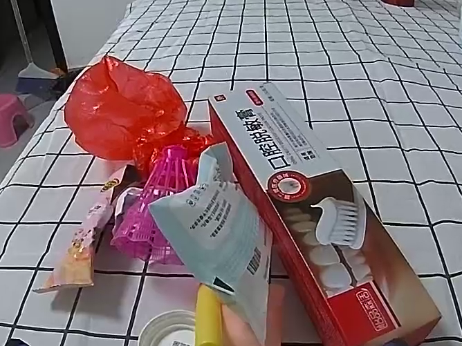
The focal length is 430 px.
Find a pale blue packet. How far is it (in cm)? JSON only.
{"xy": [219, 225], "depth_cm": 18.3}
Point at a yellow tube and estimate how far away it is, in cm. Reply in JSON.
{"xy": [209, 329], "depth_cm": 19.4}
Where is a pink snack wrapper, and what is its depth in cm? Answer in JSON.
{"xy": [84, 242], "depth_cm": 25.2}
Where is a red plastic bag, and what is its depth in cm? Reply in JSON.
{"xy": [122, 108], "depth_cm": 30.0}
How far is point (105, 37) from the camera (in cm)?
229.6
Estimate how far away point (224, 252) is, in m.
0.177
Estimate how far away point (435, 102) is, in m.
0.398
